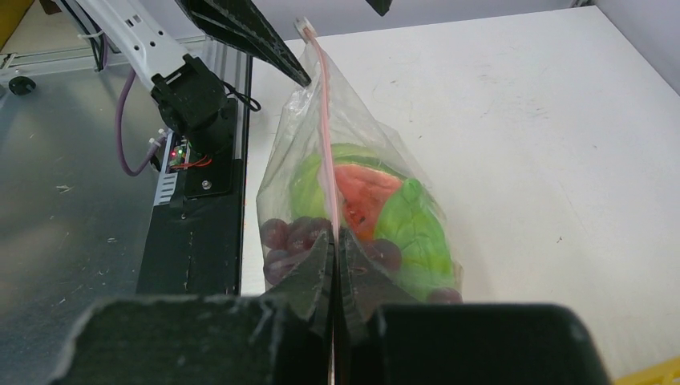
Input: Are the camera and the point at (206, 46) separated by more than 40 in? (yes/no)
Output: no
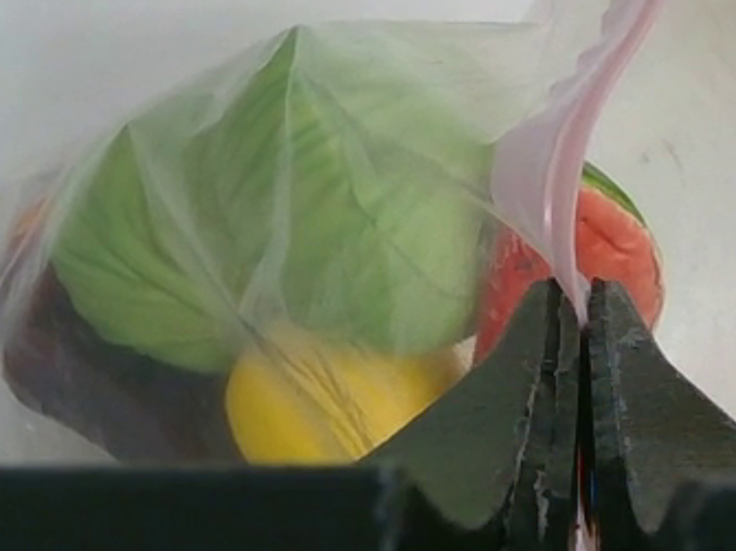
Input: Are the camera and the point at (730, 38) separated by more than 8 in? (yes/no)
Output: yes
